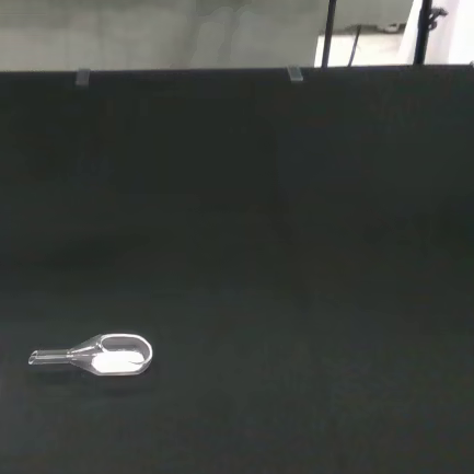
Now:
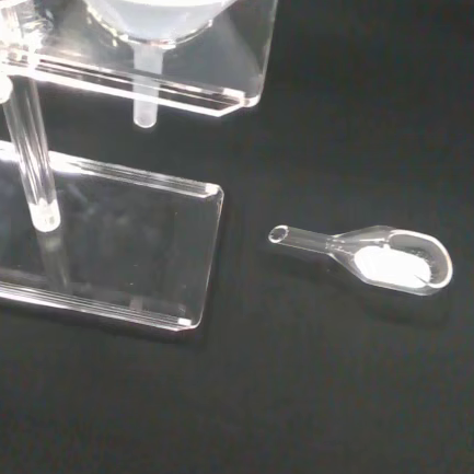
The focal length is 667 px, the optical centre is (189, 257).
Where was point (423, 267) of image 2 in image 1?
[138, 356]
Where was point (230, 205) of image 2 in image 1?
[3, 349]
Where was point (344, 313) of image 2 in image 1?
[86, 398]
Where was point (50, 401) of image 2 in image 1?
out of view
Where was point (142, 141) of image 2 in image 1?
out of view
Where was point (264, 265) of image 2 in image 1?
[27, 381]
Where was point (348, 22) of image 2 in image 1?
[81, 222]
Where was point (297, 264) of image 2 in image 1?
[51, 375]
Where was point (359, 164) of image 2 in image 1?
[93, 304]
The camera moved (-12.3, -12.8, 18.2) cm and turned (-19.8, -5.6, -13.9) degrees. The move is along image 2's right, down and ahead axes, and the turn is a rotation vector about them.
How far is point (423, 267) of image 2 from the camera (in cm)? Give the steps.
In image 1: (138, 356)
Lens distortion: small
Without the rotation = (138, 356) rotated by (19.8, 5.6, 13.9) degrees = (209, 118)
Shift in x = 209 − 423 = -214 px
Pixels from centre = 209 − 189 = 20 px
Depth = (focal length × move right − pixels from centre × move ahead) ÷ shift = (667 × (-12.3) − 20 × 18.2) ÷ (-214) = (-8204.1 − 364) ÷ (-214) = -8568.1 ÷ (-214) = 40.0 cm
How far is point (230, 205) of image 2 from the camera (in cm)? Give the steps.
In image 1: (3, 349)
Lens distortion: small
Without the rotation = (3, 349) rotated by (19.8, 5.6, 13.9) degrees = (80, 78)
Shift in x = 80 − 230 = -150 px
Pixels from centre = 80 − 189 = -109 px
Depth = (focal length × move right − pixels from centre × move ahead) ÷ shift = (667 × (-12.3) − (-109) × 18.2) ÷ (-150) = (-8204.1 − (-1983.8)) ÷ (-150) = -6220.3 ÷ (-150) = 41.5 cm
